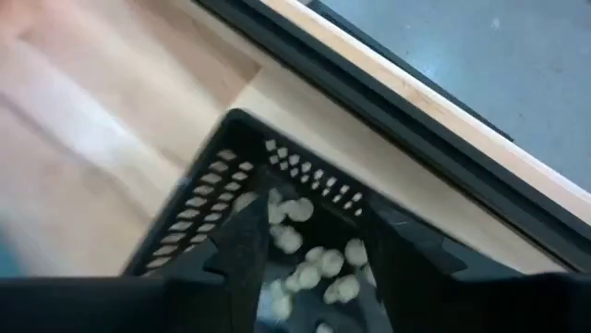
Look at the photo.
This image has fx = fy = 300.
Query: In this photo, does the spot at pixel (x=512, y=149) lie less than 90 millimetres from the point the shot was taken from?
Result: Nope
Query: Which is nearest the camera out of the spot at pixel (x=481, y=257) and the spot at pixel (x=152, y=266)?
Result: The spot at pixel (x=481, y=257)
Query: Quick one: depth of the spot at pixel (x=483, y=211)? Give it in millimetres.
Result: Approximately 169 millimetres
Query: Which one is more distant from the lens: the spot at pixel (x=416, y=276) or the spot at pixel (x=394, y=119)?
Result: The spot at pixel (x=394, y=119)
Query: Where along the depth axis is the spot at pixel (x=291, y=110), counting from the camera? Give it in millimetres.
Result: Approximately 190 millimetres
